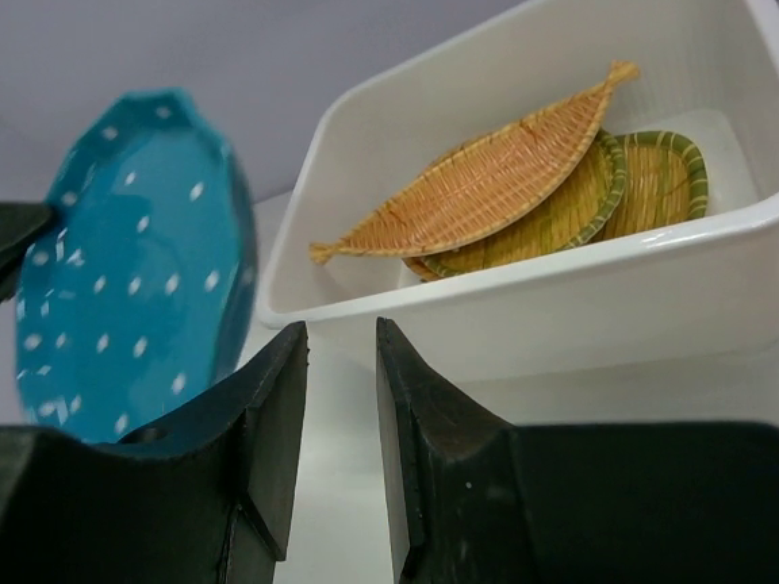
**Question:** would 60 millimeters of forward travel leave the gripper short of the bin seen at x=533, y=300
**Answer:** Yes

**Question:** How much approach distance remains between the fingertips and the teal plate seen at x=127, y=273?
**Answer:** Approximately 9.1 centimeters

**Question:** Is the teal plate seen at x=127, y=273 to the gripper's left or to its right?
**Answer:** Left

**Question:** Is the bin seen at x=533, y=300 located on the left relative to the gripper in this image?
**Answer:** No

